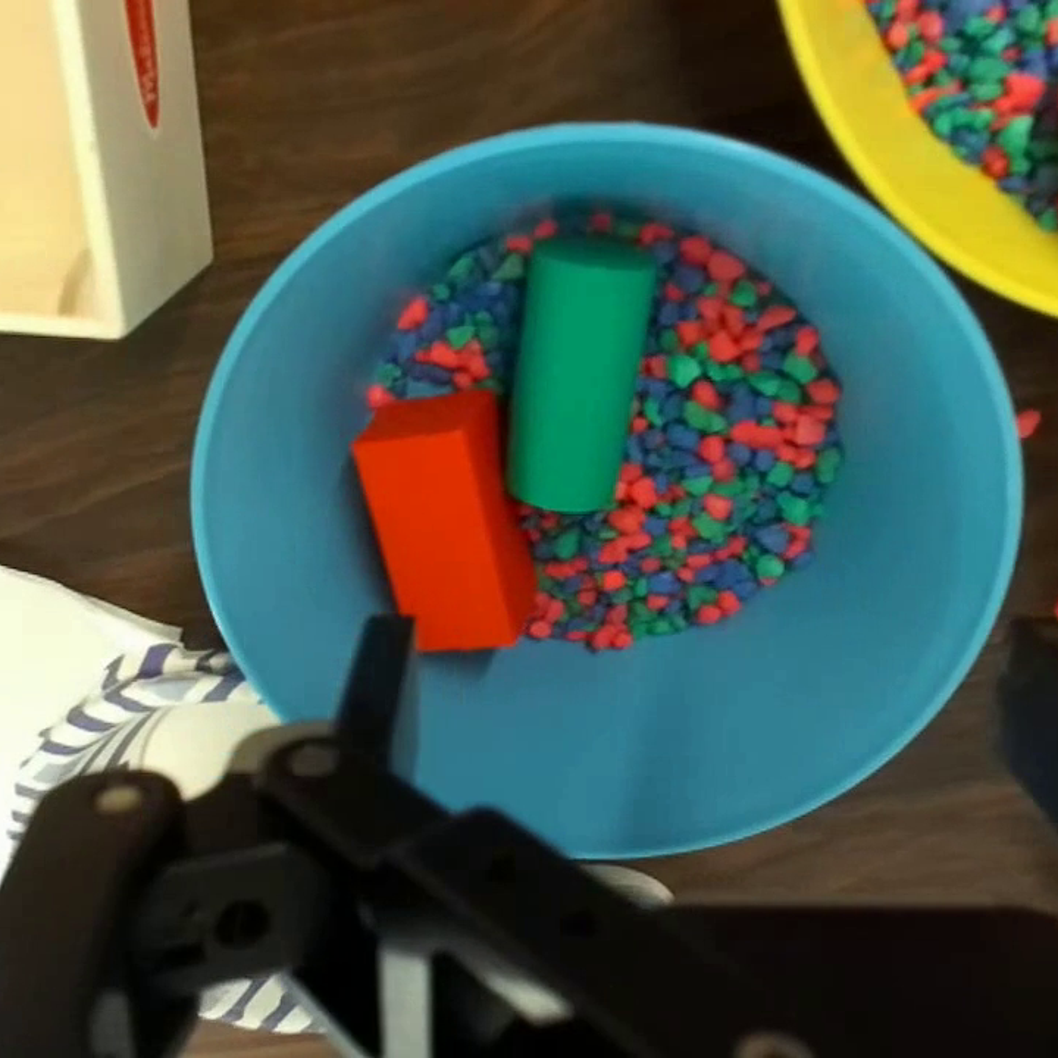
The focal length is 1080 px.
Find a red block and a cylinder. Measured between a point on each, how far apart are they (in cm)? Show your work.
Red block: pixel (451, 534), depth ≈ 26.0 cm
Cylinder: pixel (582, 373), depth ≈ 24.5 cm
Gap in the image plane ≈ 4.7 cm
Depth gap = 26.0 - 24.5 = 1.5 cm
Distance = sqrt(gap in the image plane^2 + depth gap^2) = sqrt(4.7^2 + 1.5^2) = 4.9 cm
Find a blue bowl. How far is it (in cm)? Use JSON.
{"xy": [910, 515], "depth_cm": 24.9}
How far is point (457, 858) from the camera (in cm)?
9.2
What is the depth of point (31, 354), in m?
0.290
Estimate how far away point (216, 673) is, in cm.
28.4
